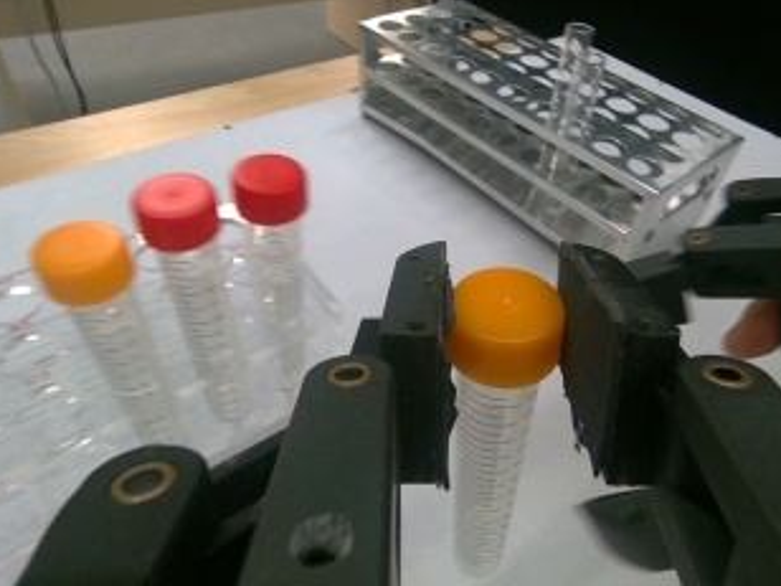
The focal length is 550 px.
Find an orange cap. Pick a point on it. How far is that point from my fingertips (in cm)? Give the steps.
Where the fingertips would meet: pixel (495, 291), depth ≈ 11.2 cm
Orange cap: pixel (82, 262), depth ≈ 12.9 cm
Ahead = object depth - fingertip depth = 12.9 - 11.2 = 1.7 cm
Right of the fingertips ≈ -9.6 cm
Down from the fingertips ≈ -0.7 cm
Straight-line distance = sqrt(ahead^2 + right^2 + down^2) = sqrt(1.7^2 + (-9.6)^2 + (-0.7)^2) = 9.8 cm
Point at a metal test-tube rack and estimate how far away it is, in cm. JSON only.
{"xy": [462, 74], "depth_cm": 34.0}
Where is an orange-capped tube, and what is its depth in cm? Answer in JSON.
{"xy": [508, 328], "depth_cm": 9.6}
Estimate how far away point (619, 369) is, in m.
0.08
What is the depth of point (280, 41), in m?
2.15
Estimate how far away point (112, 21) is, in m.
1.29
